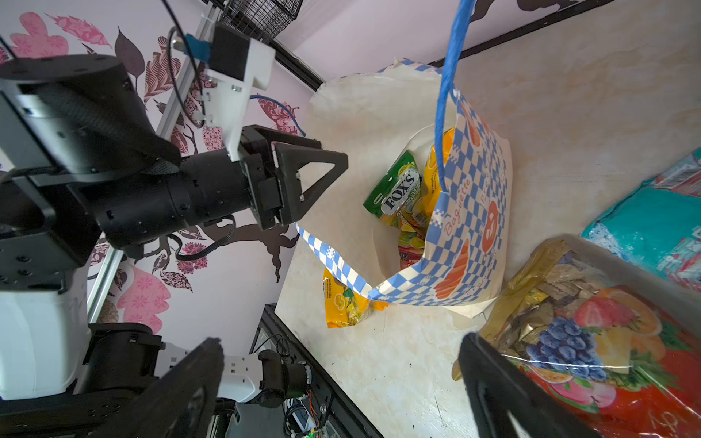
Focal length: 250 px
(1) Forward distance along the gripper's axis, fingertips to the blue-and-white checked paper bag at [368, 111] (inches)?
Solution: 15.4 in forward.
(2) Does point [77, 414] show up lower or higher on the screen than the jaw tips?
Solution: In the picture, point [77, 414] appears lower than the jaw tips.
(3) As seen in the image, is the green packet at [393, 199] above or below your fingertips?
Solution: The green packet at [393, 199] appears above the fingertips in the image.
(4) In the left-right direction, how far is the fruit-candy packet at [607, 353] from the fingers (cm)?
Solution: Around 22.5 cm to the right.
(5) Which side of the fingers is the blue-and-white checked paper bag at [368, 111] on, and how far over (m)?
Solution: 0.043 m to the right, roughly.
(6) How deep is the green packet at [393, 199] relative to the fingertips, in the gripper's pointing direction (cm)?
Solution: 38.8 cm ahead.
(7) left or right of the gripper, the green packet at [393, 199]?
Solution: Should be right.
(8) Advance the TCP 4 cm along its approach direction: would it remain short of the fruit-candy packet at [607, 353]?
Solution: Yes
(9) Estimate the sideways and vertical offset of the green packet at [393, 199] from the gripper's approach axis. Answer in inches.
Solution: You'd move 3.9 in to the right and 4.5 in down.
